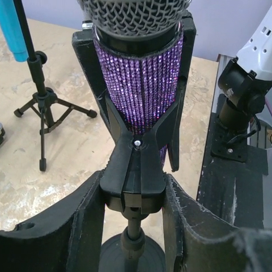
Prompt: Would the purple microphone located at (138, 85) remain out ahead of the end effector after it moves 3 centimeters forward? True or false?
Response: True.

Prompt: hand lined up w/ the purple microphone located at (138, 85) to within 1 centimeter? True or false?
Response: False.

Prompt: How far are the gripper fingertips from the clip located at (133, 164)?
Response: 2 centimeters.

